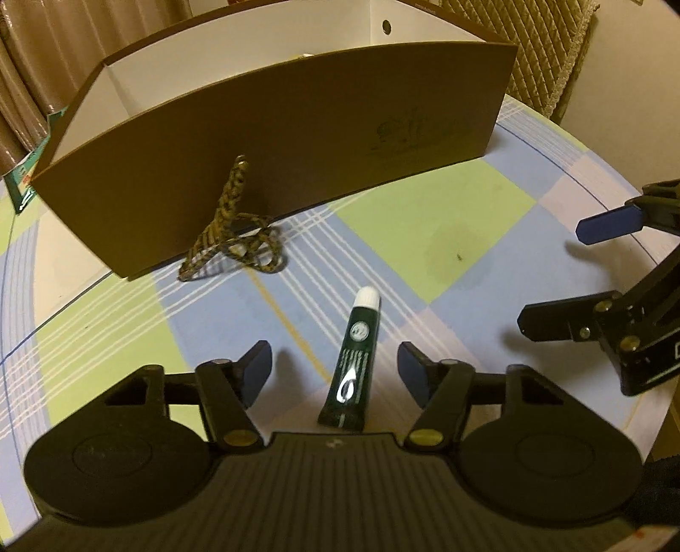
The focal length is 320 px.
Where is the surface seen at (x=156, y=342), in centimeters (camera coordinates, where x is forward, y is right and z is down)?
(18.8, -12.1, 5.0)

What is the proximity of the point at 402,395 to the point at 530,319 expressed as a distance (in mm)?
80

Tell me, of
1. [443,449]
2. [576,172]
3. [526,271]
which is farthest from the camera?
[576,172]

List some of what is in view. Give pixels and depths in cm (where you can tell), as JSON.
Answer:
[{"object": "patterned cord handle", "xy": [232, 225]}, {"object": "brown box", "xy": [298, 140], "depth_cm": 17.8}, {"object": "white cap", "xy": [367, 298], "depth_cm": 18.0}]

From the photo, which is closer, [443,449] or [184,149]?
[443,449]

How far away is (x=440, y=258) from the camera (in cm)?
20.6

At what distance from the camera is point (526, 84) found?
22.58 inches

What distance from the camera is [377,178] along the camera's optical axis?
0.774 feet

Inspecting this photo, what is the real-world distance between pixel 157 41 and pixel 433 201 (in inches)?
13.48

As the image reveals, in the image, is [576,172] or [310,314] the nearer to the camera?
[310,314]

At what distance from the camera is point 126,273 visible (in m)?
0.208

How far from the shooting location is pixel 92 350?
0.185 m

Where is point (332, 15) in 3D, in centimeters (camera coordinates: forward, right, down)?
(29.9, -0.2, -31.5)

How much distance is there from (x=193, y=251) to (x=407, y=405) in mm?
169

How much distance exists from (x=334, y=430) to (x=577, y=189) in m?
0.300

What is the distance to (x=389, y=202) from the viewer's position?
0.769 ft

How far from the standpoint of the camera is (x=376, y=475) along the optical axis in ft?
0.162

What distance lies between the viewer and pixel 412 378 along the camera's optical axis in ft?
0.395
